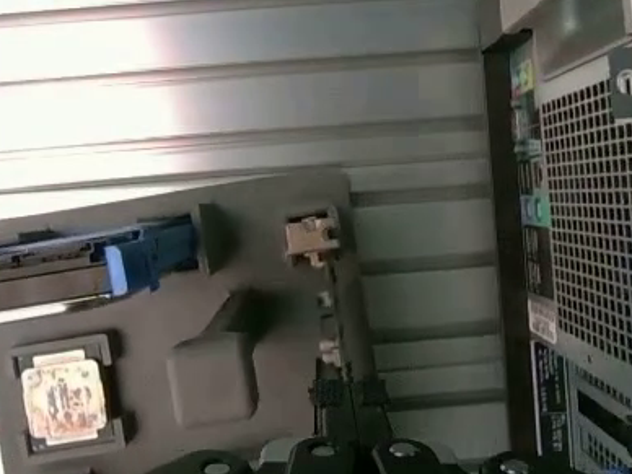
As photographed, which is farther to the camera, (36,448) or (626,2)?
(36,448)

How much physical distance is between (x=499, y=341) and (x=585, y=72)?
0.574 feet

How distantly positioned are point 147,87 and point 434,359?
229 millimetres

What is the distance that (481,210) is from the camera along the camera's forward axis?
37.4cm

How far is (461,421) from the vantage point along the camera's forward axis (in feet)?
1.254

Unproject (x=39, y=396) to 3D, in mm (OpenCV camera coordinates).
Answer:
(-151, 87, 356)

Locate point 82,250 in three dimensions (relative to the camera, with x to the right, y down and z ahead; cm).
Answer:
(-7.9, 0.4, 21.8)

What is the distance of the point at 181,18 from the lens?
36.2 cm

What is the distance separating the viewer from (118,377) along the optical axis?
369 millimetres

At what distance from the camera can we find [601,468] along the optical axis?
1.095 feet

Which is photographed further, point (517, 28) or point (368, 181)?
point (368, 181)

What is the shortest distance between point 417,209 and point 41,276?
0.220 metres

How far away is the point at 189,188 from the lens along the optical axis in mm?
368

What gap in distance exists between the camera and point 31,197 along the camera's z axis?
37.0 centimetres

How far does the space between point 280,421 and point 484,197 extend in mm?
173

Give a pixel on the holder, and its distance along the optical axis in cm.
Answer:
(250,274), 36.7 cm

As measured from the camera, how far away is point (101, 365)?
358 millimetres

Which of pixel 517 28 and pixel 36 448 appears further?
pixel 36 448
